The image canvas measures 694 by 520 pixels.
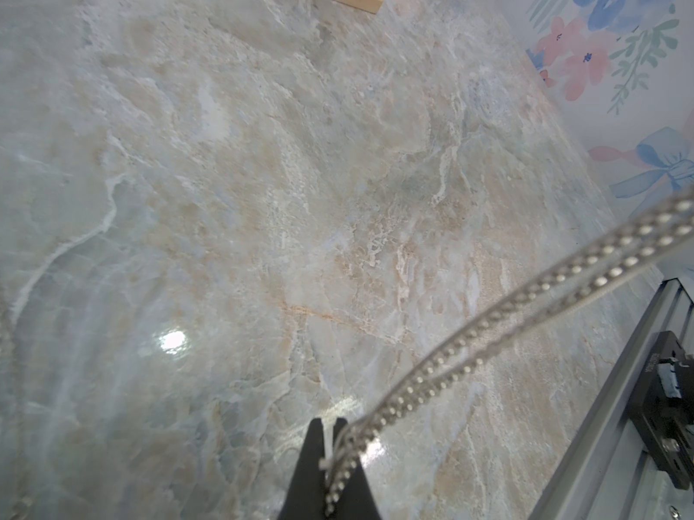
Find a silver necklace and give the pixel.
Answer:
(551, 288)

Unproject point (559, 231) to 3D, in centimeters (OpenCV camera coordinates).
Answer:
(24.1, -3.0, 34.6)

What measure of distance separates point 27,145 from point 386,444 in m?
0.20

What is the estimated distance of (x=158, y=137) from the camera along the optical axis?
0.456 ft

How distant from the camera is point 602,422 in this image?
0.821 feet

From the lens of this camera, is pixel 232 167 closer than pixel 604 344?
Yes

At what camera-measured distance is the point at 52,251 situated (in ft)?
0.33

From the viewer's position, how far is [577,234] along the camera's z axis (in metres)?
0.37

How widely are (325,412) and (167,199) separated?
4.64 inches

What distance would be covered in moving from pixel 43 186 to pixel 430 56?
37.0 cm

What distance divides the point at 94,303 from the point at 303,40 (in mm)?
224

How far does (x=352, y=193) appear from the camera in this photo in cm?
19.5

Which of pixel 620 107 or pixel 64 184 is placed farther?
pixel 620 107

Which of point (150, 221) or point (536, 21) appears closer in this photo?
point (150, 221)

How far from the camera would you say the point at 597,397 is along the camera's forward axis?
26.1cm

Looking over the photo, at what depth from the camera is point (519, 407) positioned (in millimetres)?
204

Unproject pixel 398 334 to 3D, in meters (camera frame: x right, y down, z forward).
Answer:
(0.030, 0.041, 0.172)

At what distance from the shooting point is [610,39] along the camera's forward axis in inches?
20.74
